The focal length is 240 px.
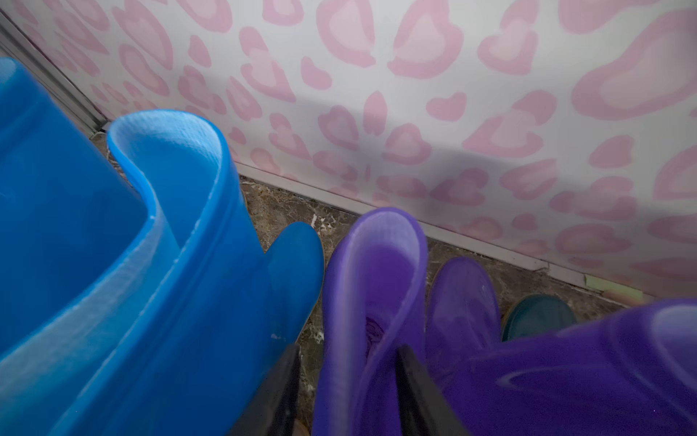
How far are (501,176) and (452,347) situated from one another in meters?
0.193

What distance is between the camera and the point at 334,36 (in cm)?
23.2

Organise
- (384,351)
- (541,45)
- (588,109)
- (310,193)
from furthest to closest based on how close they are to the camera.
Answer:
(310,193) > (588,109) > (541,45) > (384,351)

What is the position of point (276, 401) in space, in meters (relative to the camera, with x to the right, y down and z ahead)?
(-0.018, 0.044, 0.063)

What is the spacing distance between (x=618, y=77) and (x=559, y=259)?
0.272m

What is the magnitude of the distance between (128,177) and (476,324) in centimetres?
33.2

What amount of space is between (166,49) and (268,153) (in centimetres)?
17.6

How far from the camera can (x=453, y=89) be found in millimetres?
233

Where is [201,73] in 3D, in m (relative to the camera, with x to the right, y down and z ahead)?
(-0.194, -0.182, 0.327)

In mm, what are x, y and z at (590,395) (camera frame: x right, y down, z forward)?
(98, 66, 97)

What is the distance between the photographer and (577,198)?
27.8 cm

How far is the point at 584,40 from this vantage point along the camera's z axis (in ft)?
0.576

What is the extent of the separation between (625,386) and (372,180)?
1.047 feet

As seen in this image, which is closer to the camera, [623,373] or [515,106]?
[623,373]

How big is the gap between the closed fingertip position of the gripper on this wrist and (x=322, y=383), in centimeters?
2.1

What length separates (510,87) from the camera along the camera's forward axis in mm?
215

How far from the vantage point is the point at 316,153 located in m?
0.373

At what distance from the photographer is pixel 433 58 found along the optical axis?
218 millimetres

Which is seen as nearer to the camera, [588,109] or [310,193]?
[588,109]

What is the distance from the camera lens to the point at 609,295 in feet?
1.175

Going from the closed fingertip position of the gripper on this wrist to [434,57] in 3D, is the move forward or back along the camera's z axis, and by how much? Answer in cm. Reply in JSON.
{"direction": "forward", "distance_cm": 12.2}

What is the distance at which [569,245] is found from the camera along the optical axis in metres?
0.343

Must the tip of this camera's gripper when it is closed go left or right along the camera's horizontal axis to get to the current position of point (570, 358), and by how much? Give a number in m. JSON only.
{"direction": "right", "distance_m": 0.094}

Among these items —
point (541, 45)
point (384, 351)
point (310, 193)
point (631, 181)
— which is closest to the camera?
point (384, 351)

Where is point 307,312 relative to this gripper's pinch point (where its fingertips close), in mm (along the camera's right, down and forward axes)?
(-49, 60, 213)

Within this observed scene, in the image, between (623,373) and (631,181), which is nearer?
(623,373)

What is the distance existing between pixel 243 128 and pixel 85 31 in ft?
0.761
